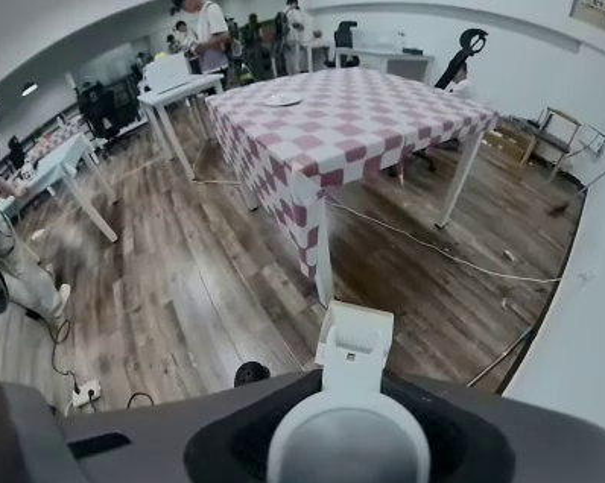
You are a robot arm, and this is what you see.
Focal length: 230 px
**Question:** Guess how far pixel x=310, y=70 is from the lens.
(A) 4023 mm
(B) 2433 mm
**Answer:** A

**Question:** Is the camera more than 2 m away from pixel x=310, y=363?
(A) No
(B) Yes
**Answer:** A

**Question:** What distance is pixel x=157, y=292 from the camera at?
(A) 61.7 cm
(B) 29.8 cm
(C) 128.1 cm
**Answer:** C

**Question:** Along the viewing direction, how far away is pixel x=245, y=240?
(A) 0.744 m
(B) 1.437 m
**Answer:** B

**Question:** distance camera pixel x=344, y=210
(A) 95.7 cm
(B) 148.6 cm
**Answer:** B

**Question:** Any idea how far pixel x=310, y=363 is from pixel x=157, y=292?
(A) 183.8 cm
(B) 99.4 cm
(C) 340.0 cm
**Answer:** B

